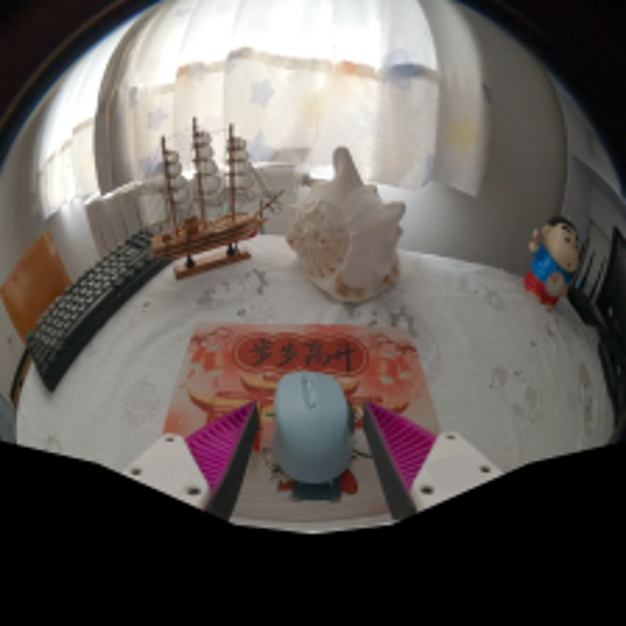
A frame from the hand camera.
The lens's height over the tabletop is 0.21 m.
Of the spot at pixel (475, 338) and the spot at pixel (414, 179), the spot at pixel (475, 338) is lower.
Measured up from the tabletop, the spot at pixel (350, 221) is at 0.10 m.
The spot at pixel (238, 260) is 0.00 m above the tabletop.
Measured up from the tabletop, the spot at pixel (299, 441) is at 0.06 m.
